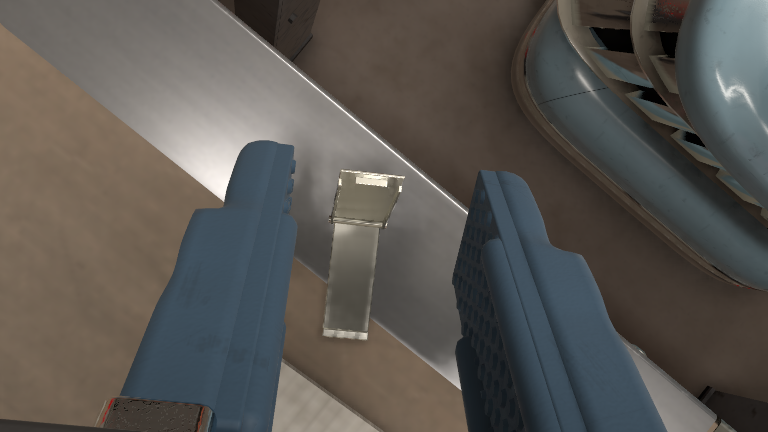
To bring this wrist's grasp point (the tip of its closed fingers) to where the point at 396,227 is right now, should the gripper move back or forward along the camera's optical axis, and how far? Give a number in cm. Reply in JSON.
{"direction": "forward", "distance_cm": 6.0}

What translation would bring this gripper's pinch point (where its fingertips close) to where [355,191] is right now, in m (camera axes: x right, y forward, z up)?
(-0.006, 0.034, 0.006)

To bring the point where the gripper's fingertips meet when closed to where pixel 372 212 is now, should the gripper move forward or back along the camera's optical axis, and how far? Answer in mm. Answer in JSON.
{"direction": "forward", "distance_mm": 50}

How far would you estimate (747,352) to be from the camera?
1028mm

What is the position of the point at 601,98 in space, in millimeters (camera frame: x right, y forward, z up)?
(248, 821, 134)

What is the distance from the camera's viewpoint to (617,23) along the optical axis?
0.740 meters

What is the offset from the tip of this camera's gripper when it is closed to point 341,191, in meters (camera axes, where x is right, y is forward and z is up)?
(-0.010, 0.035, 0.006)

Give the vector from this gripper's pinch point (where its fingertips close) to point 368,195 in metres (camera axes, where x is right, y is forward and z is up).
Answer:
(-0.003, 0.037, 0.005)

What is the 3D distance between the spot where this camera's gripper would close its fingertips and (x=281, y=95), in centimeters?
7.1

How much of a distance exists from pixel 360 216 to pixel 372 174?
34mm

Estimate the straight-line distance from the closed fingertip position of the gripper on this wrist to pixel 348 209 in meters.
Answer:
0.050

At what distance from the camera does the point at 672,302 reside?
1.014 meters

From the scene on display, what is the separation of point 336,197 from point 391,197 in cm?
1.5

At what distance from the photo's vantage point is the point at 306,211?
211 mm

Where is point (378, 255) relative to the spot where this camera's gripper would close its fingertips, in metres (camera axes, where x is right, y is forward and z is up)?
(0.000, 0.060, -0.012)

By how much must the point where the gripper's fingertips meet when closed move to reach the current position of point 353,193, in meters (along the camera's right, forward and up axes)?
(-0.007, 0.036, 0.006)

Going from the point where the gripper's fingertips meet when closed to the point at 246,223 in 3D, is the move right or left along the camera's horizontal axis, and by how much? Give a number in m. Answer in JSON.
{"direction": "left", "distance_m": 0.021}

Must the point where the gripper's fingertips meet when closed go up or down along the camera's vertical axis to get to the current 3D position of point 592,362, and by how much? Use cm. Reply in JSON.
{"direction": "down", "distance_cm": 2.0}

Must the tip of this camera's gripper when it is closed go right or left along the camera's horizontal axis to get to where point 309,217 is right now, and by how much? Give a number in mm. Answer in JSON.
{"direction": "left", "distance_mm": 21}

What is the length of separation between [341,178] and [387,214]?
25 millimetres
